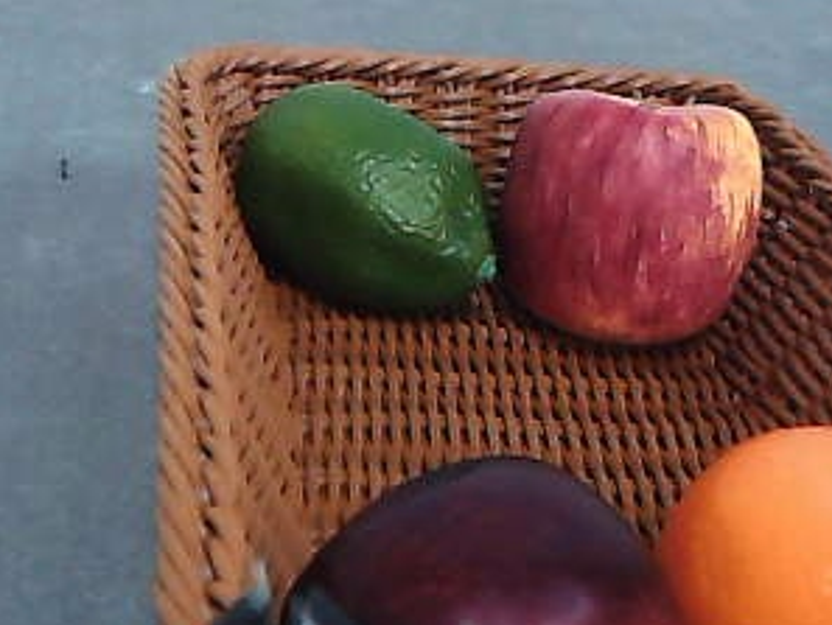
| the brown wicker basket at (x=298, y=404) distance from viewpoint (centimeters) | 34 |
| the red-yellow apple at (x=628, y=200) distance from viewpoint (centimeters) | 34 |
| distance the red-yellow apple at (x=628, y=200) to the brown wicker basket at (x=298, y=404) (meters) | 0.10 |
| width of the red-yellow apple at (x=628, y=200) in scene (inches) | 3 |
